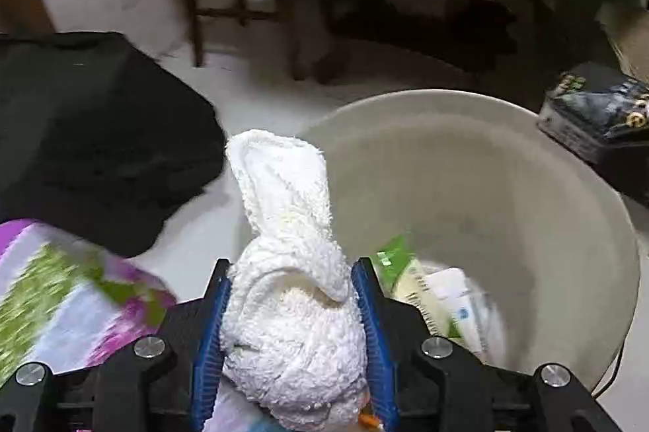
Operator: Tell me the distance between the camera and the crumpled white towel.
Robot: ~3.7 inches
Operator: How much jaw opening does the crumpled white towel require?
Robot: ~1.2 inches
